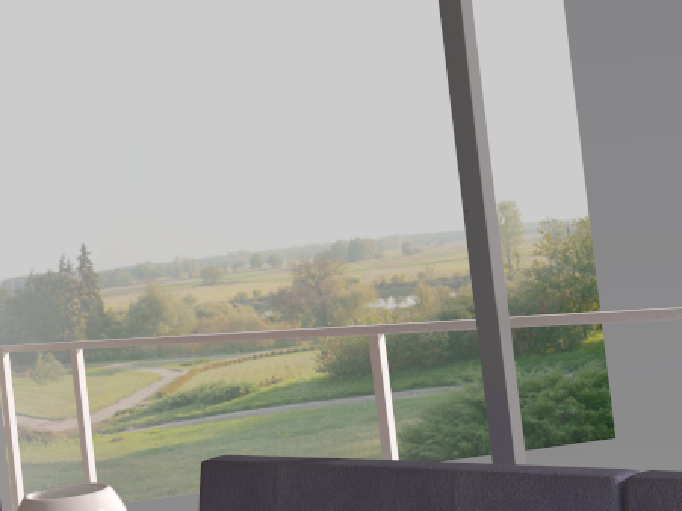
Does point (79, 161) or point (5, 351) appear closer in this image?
point (5, 351)

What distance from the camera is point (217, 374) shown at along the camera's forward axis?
21.3 metres

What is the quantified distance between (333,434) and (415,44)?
6.44 metres

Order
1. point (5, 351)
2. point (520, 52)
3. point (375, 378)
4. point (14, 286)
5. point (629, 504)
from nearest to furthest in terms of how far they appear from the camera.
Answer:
point (629, 504) → point (375, 378) → point (5, 351) → point (14, 286) → point (520, 52)

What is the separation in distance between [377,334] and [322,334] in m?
0.19

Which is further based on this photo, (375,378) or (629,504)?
(375,378)

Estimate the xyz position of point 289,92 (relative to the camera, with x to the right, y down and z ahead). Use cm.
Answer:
(-83, -262, 2151)

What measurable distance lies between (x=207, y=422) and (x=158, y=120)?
16.0 ft

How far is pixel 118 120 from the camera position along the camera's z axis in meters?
21.1

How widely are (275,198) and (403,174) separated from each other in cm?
211

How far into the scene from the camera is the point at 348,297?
852 inches

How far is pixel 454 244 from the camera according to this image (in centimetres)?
2192

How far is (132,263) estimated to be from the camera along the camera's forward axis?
69.2 ft

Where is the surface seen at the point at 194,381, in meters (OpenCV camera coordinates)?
(-2.33, 2.00, 21.22)

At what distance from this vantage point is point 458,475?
6.64 feet

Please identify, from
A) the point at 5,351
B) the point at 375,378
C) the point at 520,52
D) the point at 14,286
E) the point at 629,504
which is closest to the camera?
the point at 629,504

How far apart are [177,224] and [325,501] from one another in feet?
63.0

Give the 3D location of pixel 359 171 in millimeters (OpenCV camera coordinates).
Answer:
(286, -1358, 21690)

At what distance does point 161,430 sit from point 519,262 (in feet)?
21.0

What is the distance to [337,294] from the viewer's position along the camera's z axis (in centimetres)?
2162

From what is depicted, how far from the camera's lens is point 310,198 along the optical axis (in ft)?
70.7

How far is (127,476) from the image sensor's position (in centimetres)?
2104
